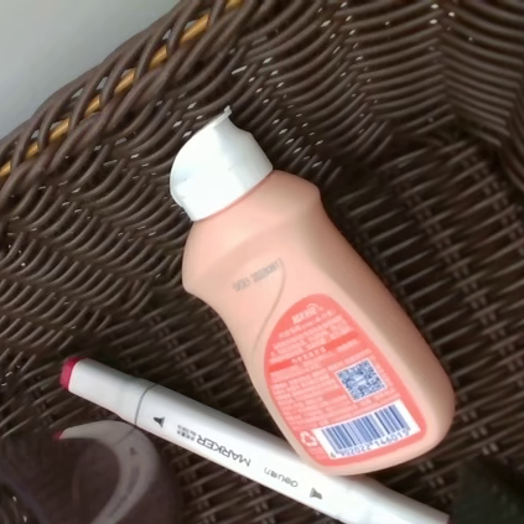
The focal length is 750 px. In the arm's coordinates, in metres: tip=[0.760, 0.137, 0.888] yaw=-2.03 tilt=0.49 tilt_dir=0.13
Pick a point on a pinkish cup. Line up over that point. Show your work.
Pinkish cup: pixel (89, 497)
Spot straight below the gripper: (306, 400)
Error right in the image ≈ -0.065 m
Error up in the image ≈ -0.030 m
Image right, in the arm's axes = (cos(yaw), sin(yaw)) = (cos(-2.03), sin(-2.03)) = (-0.443, -0.896)
Image up, in the arm's axes = (-sin(yaw), cos(yaw)) = (0.896, -0.443)
Move = error right × image right + error up × image up = -0.065 × (-0.443, -0.896) + (-0.030) × (0.896, -0.443) = (0.002, 0.072) m
Target = tip + move = (0.760, 0.137) + (0.002, 0.072) = (0.762, 0.209) m
Distance to move = √(0.002² + 0.072²) = 0.072 m
Lined up before moving (within 0.02 m)? 0.072 ≥ 0.02, so no
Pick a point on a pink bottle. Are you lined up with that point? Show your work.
Pink bottle: pixel (312, 335)
Spot straight below the gripper: (306, 400)
Error right in the image ≈ 0.004 m
Error up in the image ≈ 0.020 m
Image right, in the arm's axes = (cos(yaw), sin(yaw)) = (cos(-2.03), sin(-2.03)) = (-0.443, -0.896)
Image up, in the arm's axes = (-sin(yaw), cos(yaw)) = (0.896, -0.443)
Move = error right × image right + error up × image up = 0.004 × (-0.443, -0.896) + 0.020 × (0.896, -0.443) = (0.016, -0.012) m
Target = tip + move = (0.760, 0.137) + (0.016, -0.012) = (0.776, 0.125) m
Distance to move = √(0.016² + (-0.012)²) = 0.02000 m
Lined up (within 0.02 m)? 0.02000 ≥ 0.02, so no
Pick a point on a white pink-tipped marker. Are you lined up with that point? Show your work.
White pink-tipped marker: pixel (249, 458)
Spot straight below the gripper: (306, 400)
Error right in the image ≈ -0.024 m
Error up in the image ≈ -0.025 m
Image right, in the arm's axes = (cos(yaw), sin(yaw)) = (cos(-2.03), sin(-2.03)) = (-0.443, -0.896)
Image up, in the arm's axes = (-sin(yaw), cos(yaw)) = (0.896, -0.443)
Move = error right × image right + error up × image up = -0.024 × (-0.443, -0.896) + (-0.025) × (0.896, -0.443) = (-0.012, 0.033) m
Target = tip + move = (0.760, 0.137) + (-0.012, 0.033) = (0.748, 0.170) m
Distance to move = √((-0.012)² + 0.033²) = 0.035 m
Lined up (within 0.02 m)? 0.035 ≥ 0.02, so no
